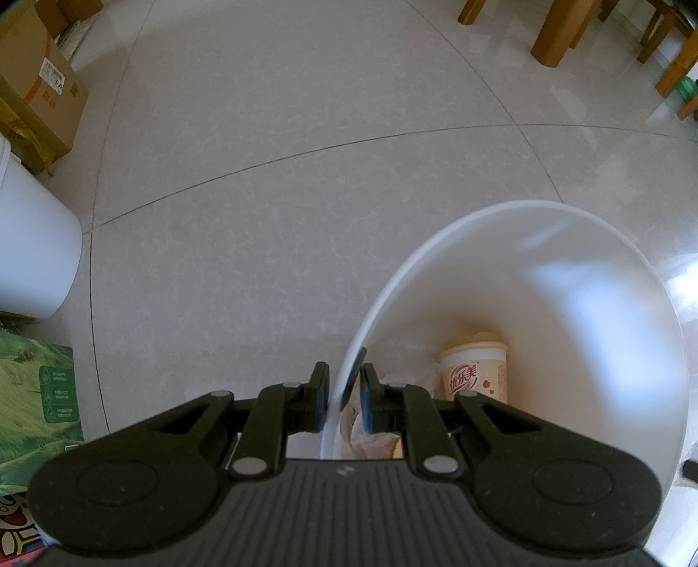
Pixel (422, 90) is how far from the camera? Tell me briefly.
=> About 48.8 cm.
distance camera pixel (301, 526)
Tell me briefly.
=> Estimated at 4.3 cm.
Estimate the true distance between pixel (429, 461) and pixel (273, 357). Tell me briefly.
=> Straight line: 32.5 cm.
How long would a straight line from pixel (447, 86) to pixel (301, 526) be? Answer in a sentence.
=> The distance is about 64.7 cm.
Straight-line distance, pixel (333, 416) to pixel (133, 444)? Tell me briefly.
=> Approximately 7.9 cm.
What's the camera's distance to pixel (133, 444)? Tell me briefly.
=> 5.5 cm.
i need the depth for pixel (447, 86)
Answer in a sentence.
=> It's roughly 49.7 cm from the lens.
